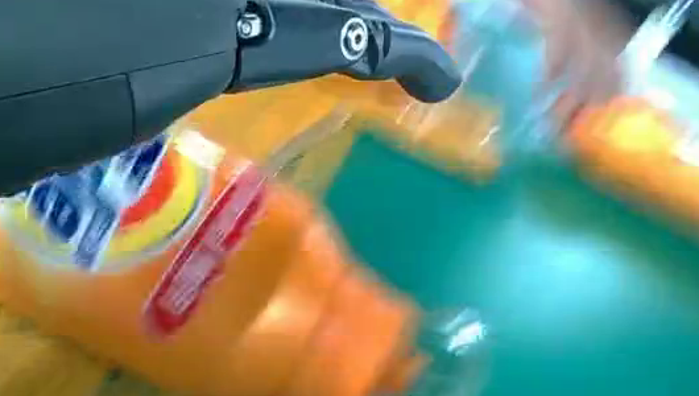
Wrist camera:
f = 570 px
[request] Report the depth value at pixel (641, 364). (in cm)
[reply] 25.2 cm
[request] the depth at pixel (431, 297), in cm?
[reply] 24.1 cm
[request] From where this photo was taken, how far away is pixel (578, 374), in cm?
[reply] 23.6 cm
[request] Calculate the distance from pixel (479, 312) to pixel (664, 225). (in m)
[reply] 0.169 m
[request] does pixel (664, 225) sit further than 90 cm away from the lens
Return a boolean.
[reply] false
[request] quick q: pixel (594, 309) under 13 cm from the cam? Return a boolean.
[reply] false
